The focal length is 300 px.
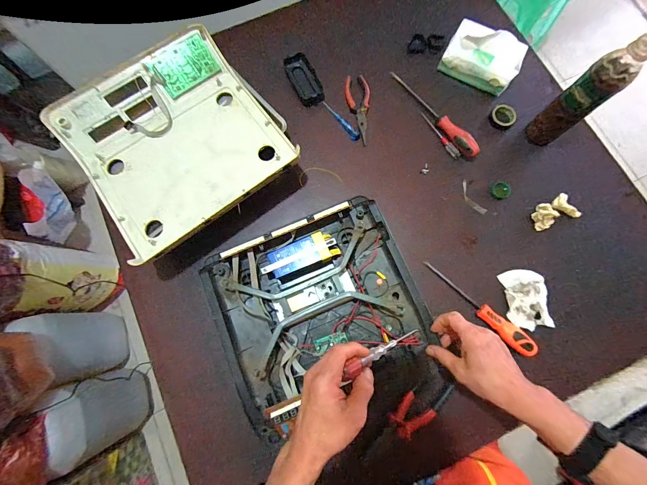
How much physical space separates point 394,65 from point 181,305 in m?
0.659

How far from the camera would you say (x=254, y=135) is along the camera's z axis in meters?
0.566

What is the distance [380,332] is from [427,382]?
0.374 ft

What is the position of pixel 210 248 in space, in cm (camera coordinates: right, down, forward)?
(-20.7, 1.1, 55.0)

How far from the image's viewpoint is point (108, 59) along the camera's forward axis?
1.112 m

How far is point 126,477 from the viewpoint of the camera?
38.79 inches

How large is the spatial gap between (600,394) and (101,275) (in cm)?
194.1

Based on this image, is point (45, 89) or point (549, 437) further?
point (45, 89)

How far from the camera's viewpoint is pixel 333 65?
639 millimetres

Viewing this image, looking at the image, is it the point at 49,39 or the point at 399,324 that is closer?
the point at 399,324

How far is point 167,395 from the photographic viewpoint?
0.505 meters

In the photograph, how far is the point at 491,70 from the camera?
591mm

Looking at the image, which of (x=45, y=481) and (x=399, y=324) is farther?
(x=45, y=481)

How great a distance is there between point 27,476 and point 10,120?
1542 millimetres

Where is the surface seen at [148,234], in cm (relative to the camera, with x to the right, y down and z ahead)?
(-30.8, -1.3, 52.8)

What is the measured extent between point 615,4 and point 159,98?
2.266 meters

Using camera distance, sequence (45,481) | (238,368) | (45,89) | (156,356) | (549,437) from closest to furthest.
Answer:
1. (549,437)
2. (238,368)
3. (156,356)
4. (45,481)
5. (45,89)

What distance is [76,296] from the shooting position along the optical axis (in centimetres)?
108.5

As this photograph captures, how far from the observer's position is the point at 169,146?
1.879ft

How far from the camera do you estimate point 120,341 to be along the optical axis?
115.9 centimetres

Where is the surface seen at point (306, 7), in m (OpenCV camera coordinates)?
(-0.038, -0.529, 0.673)

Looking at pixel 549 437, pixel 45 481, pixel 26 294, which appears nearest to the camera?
pixel 549 437

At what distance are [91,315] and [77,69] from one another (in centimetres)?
88.3
